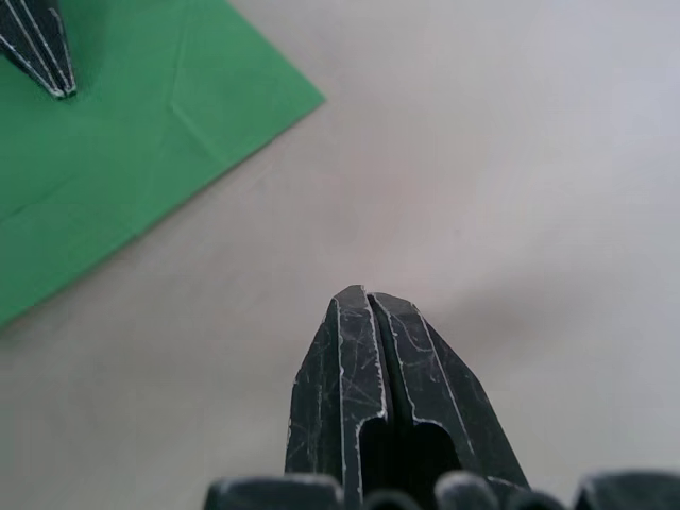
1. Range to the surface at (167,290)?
120 mm
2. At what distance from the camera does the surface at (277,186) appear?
134 mm
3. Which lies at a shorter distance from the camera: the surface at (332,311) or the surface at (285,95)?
the surface at (332,311)
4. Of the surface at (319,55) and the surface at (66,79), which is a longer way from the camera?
the surface at (319,55)
